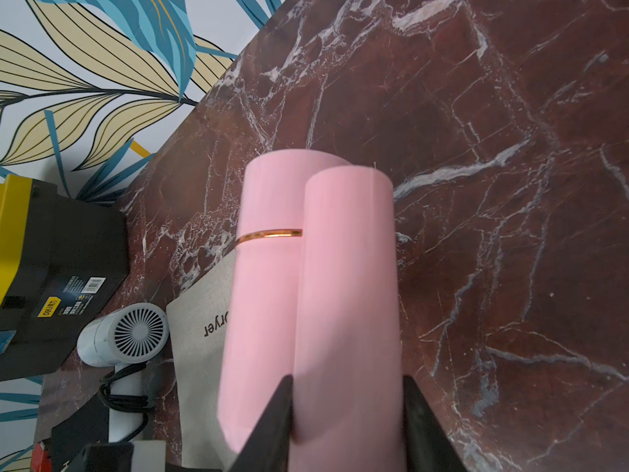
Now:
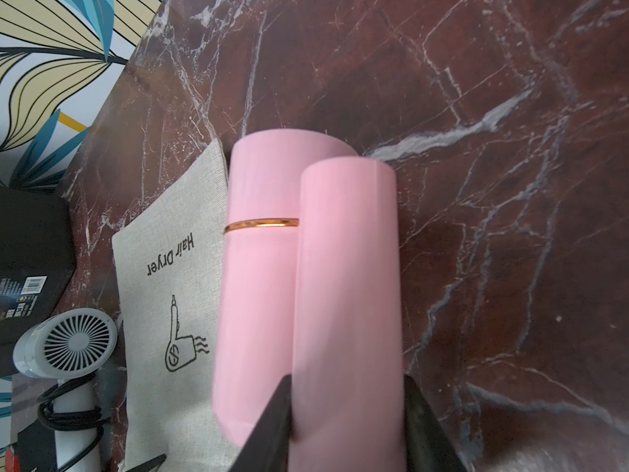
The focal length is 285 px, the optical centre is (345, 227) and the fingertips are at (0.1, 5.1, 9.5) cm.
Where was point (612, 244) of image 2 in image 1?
[585, 242]
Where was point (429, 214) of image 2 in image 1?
[456, 223]
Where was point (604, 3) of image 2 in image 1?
[575, 88]
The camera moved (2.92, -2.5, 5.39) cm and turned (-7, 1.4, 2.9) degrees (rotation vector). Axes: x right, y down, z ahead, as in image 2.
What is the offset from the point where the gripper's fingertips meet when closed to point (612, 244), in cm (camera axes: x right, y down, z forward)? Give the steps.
In image 1: (585, 242)
Lens distortion: small
Corrected for the turn = (585, 242) rotated by (7, -1.4, -2.9) degrees = (574, 195)
Parallax in y = 195 − 244 = -49 px
Pixels from centre = 195 − 227 = -32 px
Depth = (focal length × move down − pixels from centre × move ahead) ÷ parallax = (285 × (-2.5) − (-32) × 5.39) ÷ (-49) = (-712.5 − (-172.48)) ÷ (-49) = -540.02 ÷ (-49) = 11.0 cm
Right of the camera = (x − centre x) × depth ÷ focal length = (612 − 345) × 11.0 ÷ 285 = 10.3 cm
Down from the camera = (y − centre y) × depth ÷ focal length = (244 − 227) × 11.0 ÷ 285 = 0.7 cm
Offset = (right, down, depth) − fingertips = (10.3, 0.7, 11.0) − (0.1, 5.1, 9.5) = (10.2, -4.4, 1.5) cm
Between the fingers? no
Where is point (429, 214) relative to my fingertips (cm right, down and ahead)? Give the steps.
In image 1: (456, 223)
Lens distortion: small
Corrected for the turn = (456, 223) rotated by (7, -1.4, -2.9) degrees = (448, 183)
Parallax in y = 183 − 214 = -31 px
Pixels from centre = 183 − 227 = -44 px
Depth = (focal length × move down − pixels from centre × move ahead) ÷ parallax = (285 × (-2.5) − (-44) × 5.39) ÷ (-31) = (-712.5 − (-237.16)) ÷ (-31) = -475.34 ÷ (-31) = 15.3 cm
Right of the camera = (x − centre x) × depth ÷ focal length = (429 − 345) × 15.3 ÷ 285 = 4.5 cm
Down from the camera = (y − centre y) × depth ÷ focal length = (214 − 227) × 15.3 ÷ 285 = -0.7 cm
Offset = (right, down, depth) − fingertips = (4.5, -0.7, 15.3) − (0.1, 5.1, 9.5) = (4.4, -5.8, 5.8) cm
Between the fingers? no
